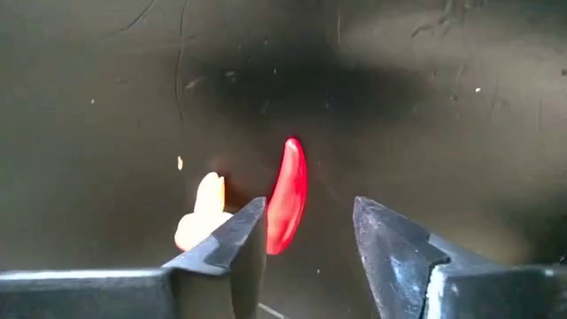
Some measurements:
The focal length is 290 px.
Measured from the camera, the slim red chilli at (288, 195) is 13.1cm away.
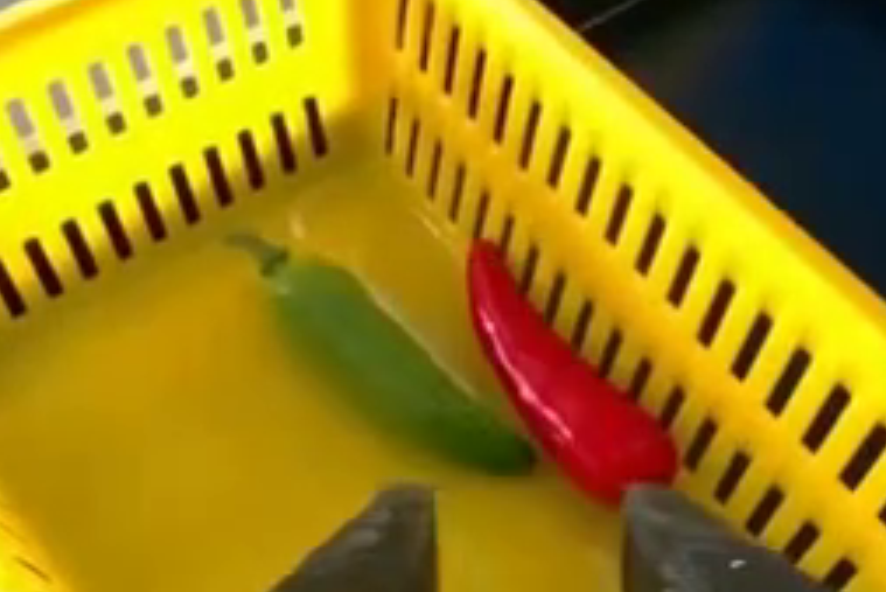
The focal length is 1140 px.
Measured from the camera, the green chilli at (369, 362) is 19.1cm away.
